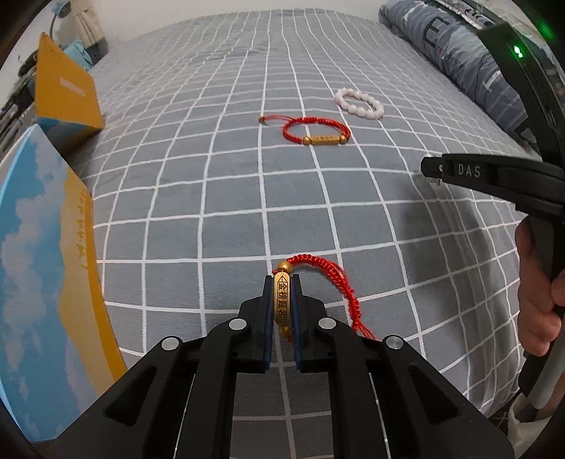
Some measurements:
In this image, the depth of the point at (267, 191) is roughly 0.175 m.
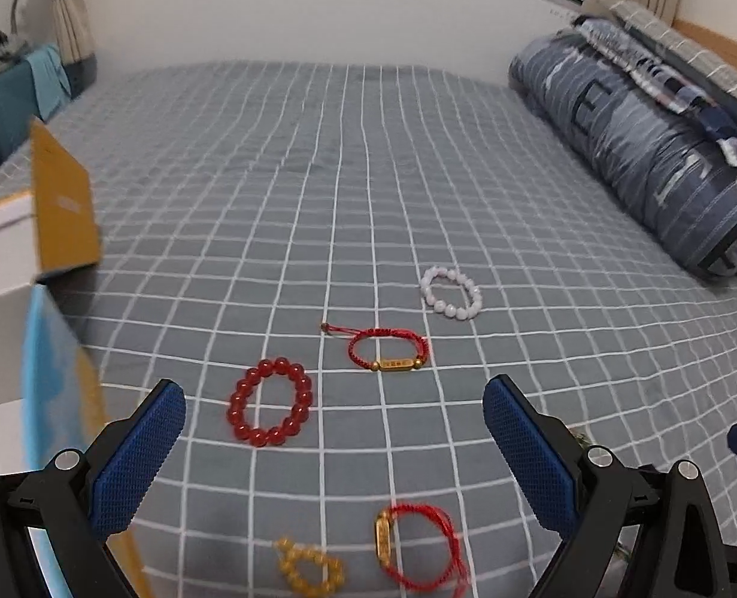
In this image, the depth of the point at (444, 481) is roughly 0.249 m.
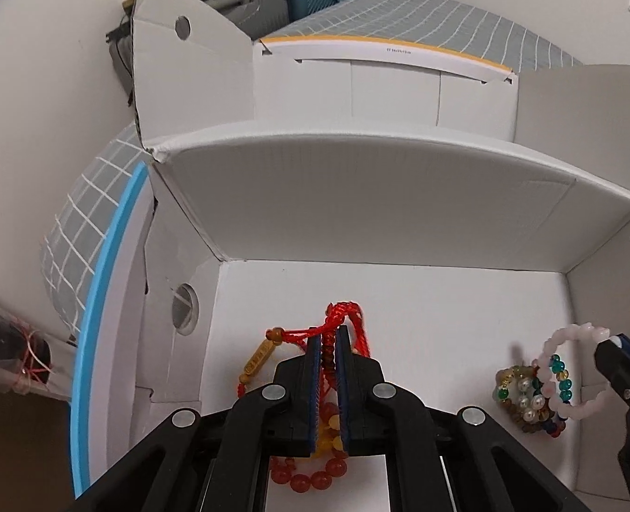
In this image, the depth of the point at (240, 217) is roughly 0.175 m.
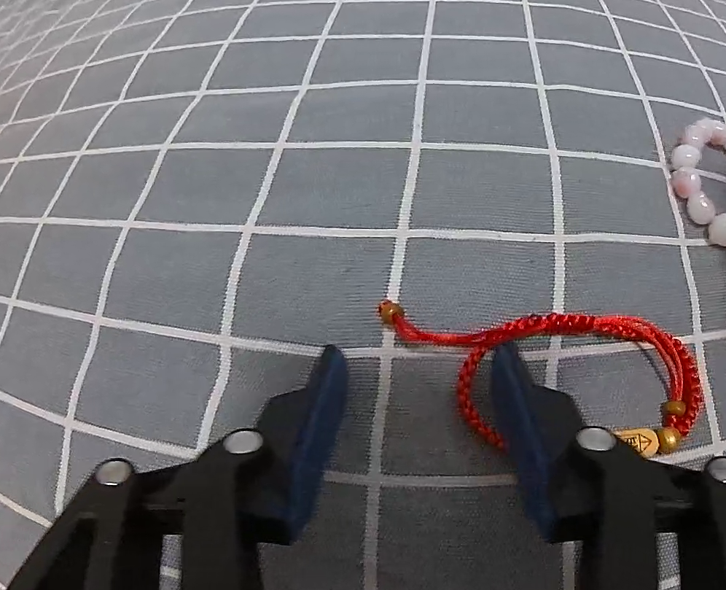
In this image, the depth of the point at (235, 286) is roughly 0.135 m.
